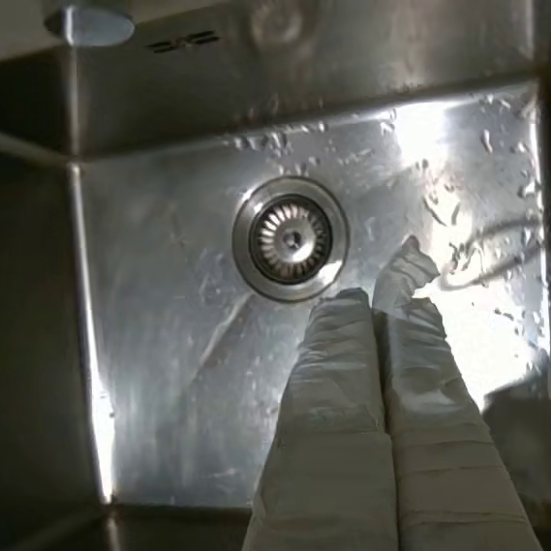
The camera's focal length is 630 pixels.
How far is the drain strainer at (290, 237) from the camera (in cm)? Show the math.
Actual span ≈ 11.6 cm
Opposite edges: (290, 178), (290, 300)
Span in the image = 300 − 178 = 122 px
Distance from the camera = focal length × actual span ÷ span in the image = 630 × 11.6 ÷ 122 = 59.9 cm
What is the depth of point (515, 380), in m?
0.54
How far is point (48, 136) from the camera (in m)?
0.58
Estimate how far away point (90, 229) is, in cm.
67.4
